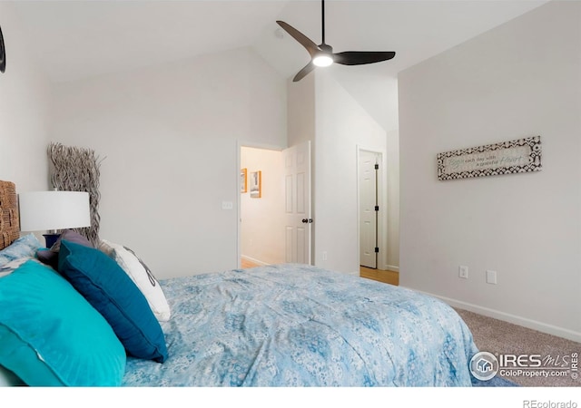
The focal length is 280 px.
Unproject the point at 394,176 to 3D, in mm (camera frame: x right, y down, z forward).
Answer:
(1735, -462, 4621)

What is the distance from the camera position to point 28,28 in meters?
1.98

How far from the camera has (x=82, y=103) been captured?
2.85 m

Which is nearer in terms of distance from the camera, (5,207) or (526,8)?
(5,207)

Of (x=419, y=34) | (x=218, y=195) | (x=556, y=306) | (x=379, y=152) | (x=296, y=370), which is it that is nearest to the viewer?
(x=296, y=370)

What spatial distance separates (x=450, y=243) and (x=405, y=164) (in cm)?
108

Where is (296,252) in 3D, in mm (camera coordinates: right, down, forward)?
(86, 710, 4051)

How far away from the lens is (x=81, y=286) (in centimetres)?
87

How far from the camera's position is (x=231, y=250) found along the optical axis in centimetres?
374

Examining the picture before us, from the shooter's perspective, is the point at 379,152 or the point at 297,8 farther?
the point at 379,152

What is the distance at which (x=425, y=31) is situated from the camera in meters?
2.91

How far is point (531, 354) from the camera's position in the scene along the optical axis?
2006 millimetres

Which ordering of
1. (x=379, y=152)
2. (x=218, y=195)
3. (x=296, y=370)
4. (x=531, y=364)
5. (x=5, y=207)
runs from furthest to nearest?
(x=379, y=152)
(x=218, y=195)
(x=531, y=364)
(x=5, y=207)
(x=296, y=370)

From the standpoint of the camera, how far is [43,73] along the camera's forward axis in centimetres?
242

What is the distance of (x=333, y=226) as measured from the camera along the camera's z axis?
13.2ft

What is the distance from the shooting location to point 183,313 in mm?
1339

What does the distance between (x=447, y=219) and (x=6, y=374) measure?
3.38 meters

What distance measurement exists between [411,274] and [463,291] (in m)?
0.59

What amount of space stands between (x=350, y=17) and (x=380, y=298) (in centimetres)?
301

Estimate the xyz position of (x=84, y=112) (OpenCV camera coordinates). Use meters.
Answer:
(-2.12, -0.94, 2.86)

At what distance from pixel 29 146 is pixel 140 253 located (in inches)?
57.9

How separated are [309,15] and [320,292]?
3110 mm

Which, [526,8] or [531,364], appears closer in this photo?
[531,364]
